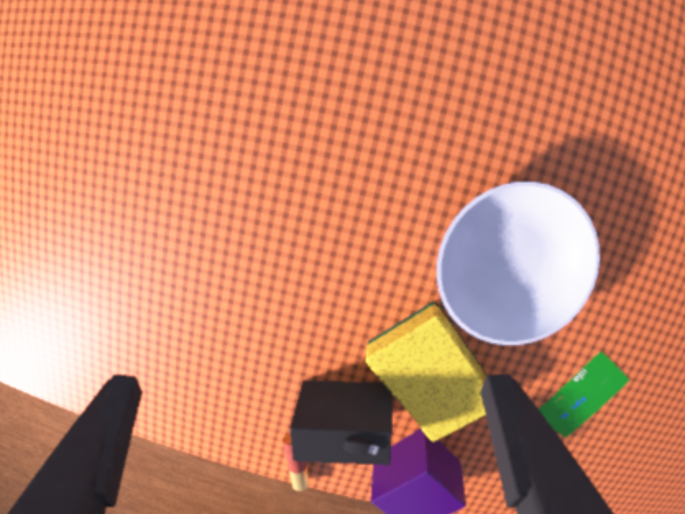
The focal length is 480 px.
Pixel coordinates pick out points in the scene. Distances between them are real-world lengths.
The point at x=36, y=161 from the point at x=237, y=36, distance? No need to be exact. Answer: 215 mm
In this image, is the sponge at x=429, y=371 over 700 mm away from the camera? Reply YES or NO. Answer: NO
Is it the battery at x=296, y=468 or the cube at x=419, y=483 that's closer to the camera? Answer: the cube
